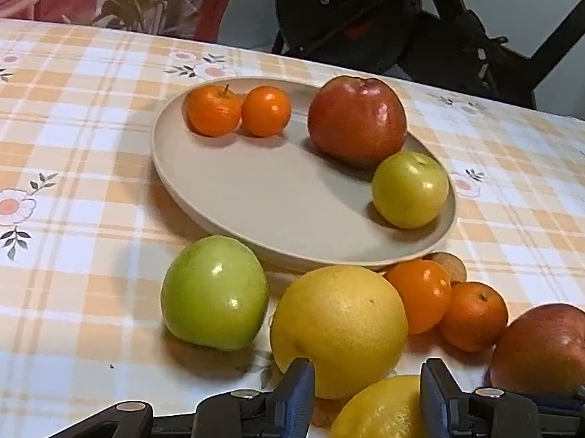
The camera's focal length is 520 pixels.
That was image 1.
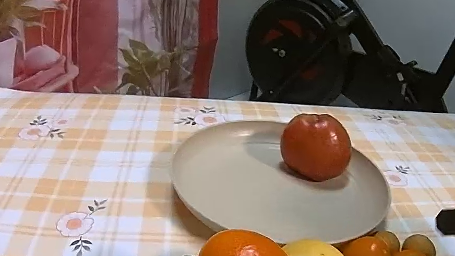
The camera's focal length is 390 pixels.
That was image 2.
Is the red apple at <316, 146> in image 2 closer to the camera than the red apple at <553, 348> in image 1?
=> no
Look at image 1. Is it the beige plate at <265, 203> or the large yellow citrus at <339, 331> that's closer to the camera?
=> the large yellow citrus
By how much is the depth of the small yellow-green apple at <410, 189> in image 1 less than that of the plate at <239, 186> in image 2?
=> 51 mm
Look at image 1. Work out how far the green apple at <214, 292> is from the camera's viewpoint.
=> 194 mm
